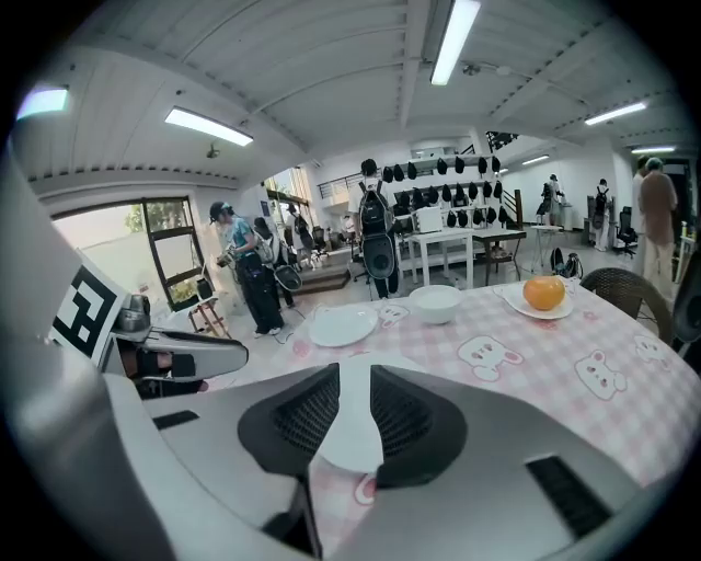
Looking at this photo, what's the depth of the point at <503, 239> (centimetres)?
145.9 centimetres
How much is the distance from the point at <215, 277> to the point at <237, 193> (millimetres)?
2100 millimetres
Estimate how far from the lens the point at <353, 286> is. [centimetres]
296.4 centimetres
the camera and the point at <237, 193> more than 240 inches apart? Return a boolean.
false
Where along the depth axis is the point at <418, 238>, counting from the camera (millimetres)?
1608 millimetres
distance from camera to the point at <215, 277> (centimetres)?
271.4 centimetres
